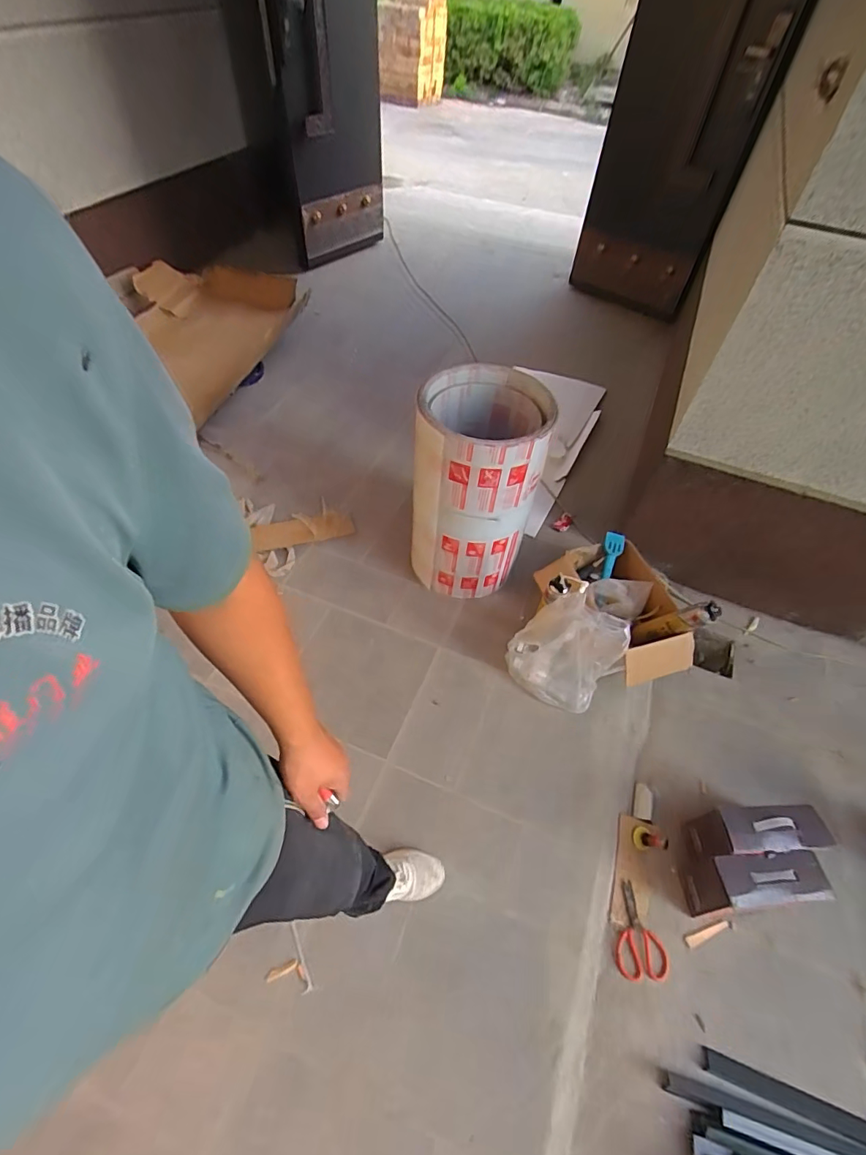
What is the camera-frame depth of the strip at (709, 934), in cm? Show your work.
Opposite edges: (685, 945), (729, 920)
Physical size parallel to the image plane ≈ 12.3 cm
Size in the image = √((729 − 685)² + (945 − 920)²) = 51 px
Focal length ≈ 490 px
Distance from the camera = focal length × physical size / size in the image = 490 × 12.3 / 51 = 118.2 cm
